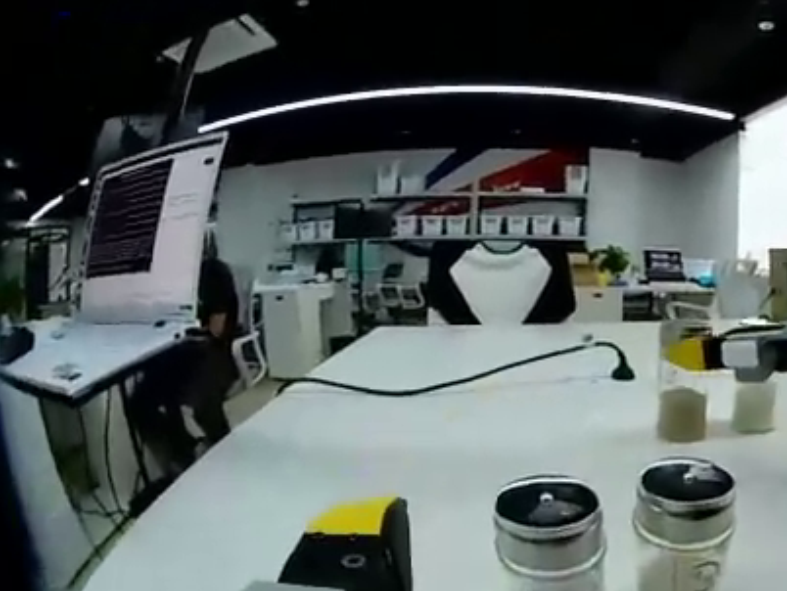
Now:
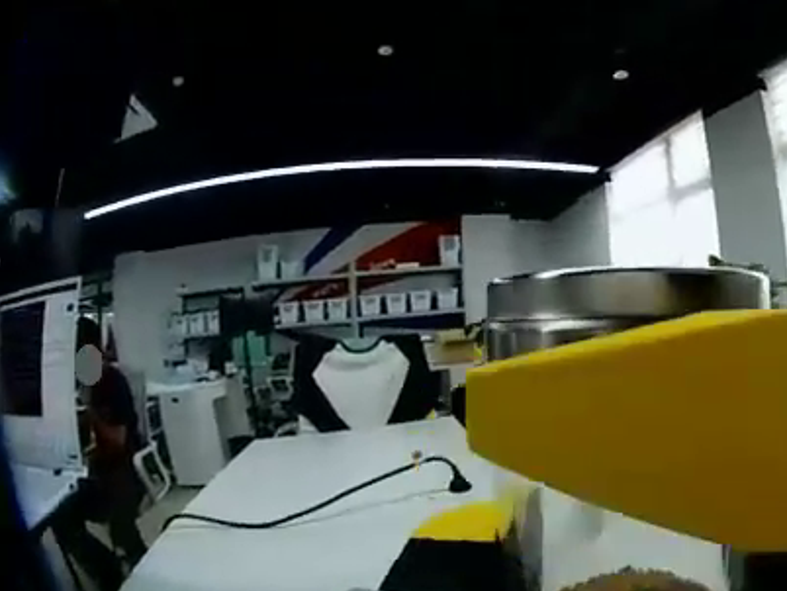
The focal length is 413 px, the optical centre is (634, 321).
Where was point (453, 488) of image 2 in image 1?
[616, 375]
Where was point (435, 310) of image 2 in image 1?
[556, 235]
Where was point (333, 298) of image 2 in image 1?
[453, 215]
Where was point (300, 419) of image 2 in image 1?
[430, 312]
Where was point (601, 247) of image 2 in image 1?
[731, 194]
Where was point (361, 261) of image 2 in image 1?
[484, 182]
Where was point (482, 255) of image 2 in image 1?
[609, 187]
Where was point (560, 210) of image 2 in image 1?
[691, 153]
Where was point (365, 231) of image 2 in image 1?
[490, 155]
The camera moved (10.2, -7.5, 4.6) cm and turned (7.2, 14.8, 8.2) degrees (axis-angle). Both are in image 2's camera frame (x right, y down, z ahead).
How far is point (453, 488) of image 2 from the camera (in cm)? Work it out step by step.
In image 1: (616, 375)
Lens distortion: too large to triangulate
Depth by eye ≈ 53.4 cm
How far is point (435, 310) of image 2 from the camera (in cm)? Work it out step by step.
In image 1: (556, 235)
Lens distortion: too large to triangulate
Depth by eye ≈ 453.1 cm
